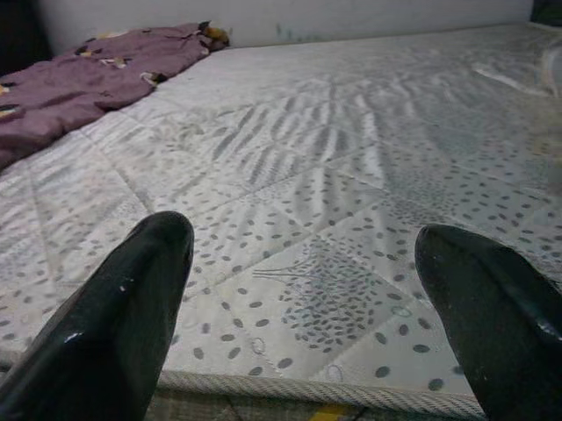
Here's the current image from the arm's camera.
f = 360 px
For point (x=358, y=270) versus point (x=356, y=315), the deeper object is point (x=358, y=270).
Relative to the camera, point (x=490, y=274) sits at a depth of 7.0 cm.
Relative to the camera, point (x=242, y=233) sits at a depth of 32.9 cm.
Comparing how far point (x=491, y=104) and point (x=194, y=326) are from the camera, the farther is point (x=491, y=104).
The distance between the camera and point (x=193, y=333) comes out to 23.8 cm.
